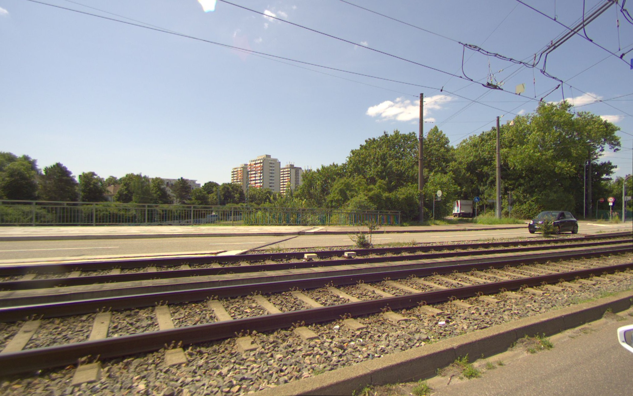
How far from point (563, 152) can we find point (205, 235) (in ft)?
188

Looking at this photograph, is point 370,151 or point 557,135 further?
point 557,135

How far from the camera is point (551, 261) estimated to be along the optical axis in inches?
351

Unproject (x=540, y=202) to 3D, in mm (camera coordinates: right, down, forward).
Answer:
(34594, 302, 50631)

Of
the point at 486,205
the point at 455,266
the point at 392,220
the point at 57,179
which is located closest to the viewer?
the point at 455,266

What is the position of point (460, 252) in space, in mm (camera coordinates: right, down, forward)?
(4320, 1519, 9915)

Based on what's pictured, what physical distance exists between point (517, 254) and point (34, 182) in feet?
336

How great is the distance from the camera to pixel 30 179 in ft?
259

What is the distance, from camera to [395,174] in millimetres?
38010

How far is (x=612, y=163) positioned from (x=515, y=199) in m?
15.3

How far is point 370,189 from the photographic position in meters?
27.6

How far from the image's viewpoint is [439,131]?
144 feet

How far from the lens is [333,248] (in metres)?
9.46

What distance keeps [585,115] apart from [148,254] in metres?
61.9

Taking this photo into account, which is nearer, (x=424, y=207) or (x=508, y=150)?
(x=424, y=207)

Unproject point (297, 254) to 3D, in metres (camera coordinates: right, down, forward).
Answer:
(-0.59, 1.41, 8.85)

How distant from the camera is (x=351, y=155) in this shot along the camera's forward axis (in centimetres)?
3133

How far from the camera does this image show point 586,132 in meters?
50.1

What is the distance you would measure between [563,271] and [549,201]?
174 ft

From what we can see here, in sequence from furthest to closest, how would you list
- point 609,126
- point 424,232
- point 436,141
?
1. point 609,126
2. point 436,141
3. point 424,232

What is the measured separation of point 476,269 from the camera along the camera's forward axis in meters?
7.29

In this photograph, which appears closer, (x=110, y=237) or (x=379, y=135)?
(x=110, y=237)

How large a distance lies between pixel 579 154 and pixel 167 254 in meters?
59.3
